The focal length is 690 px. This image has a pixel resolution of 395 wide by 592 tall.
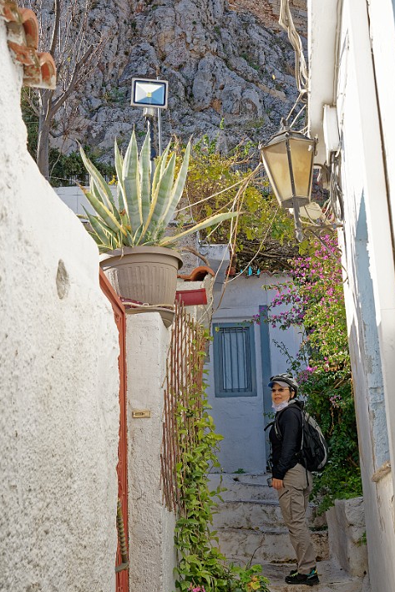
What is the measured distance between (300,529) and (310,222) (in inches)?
98.3

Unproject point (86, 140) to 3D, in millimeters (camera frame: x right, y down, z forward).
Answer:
(-3449, -4824, 21326)

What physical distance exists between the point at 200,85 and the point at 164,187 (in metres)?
21.5

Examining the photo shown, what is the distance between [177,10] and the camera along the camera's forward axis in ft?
86.7

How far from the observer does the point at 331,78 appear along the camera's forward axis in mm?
4499

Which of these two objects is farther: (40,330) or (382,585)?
(382,585)

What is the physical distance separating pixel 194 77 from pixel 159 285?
2249cm

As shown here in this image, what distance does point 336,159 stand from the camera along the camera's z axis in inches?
180

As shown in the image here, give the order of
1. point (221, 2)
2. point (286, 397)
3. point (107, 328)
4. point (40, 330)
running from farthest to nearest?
1. point (221, 2)
2. point (286, 397)
3. point (107, 328)
4. point (40, 330)

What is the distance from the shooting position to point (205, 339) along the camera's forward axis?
4.76 meters

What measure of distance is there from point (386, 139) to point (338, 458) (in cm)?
478

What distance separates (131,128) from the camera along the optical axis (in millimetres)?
21889

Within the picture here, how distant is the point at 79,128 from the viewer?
21.6 metres

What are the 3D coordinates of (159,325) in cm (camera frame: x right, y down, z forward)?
(-19, 15, 351)

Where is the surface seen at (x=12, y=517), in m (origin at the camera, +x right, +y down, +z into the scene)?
(-0.42, 0.51, 1.58)

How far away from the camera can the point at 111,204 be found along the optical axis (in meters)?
3.88

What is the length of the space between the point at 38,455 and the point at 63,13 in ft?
71.8

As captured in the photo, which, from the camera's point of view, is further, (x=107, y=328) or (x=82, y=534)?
(x=107, y=328)

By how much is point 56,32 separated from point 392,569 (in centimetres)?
991

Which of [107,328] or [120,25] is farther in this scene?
[120,25]

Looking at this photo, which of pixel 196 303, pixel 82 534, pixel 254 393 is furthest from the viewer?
pixel 254 393

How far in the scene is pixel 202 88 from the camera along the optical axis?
954 inches

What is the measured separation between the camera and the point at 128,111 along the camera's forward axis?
22.5 meters
